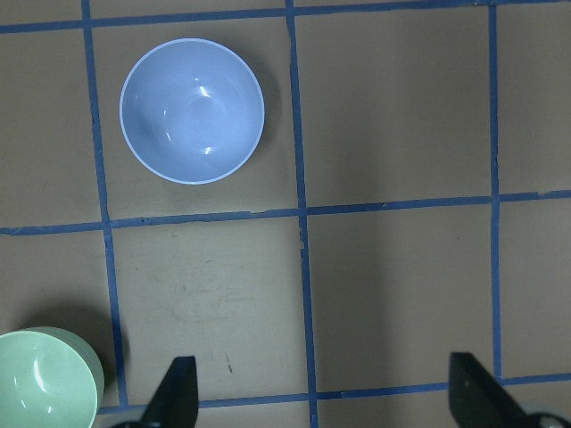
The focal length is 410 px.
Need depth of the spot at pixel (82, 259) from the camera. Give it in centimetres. 51.4 cm
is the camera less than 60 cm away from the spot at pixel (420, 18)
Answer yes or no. Yes
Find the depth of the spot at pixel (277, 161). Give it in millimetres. 508 mm
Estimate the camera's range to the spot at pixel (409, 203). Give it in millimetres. 514 mm
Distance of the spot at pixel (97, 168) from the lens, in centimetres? 50.4 cm
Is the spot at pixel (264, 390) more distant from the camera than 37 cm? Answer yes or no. Yes
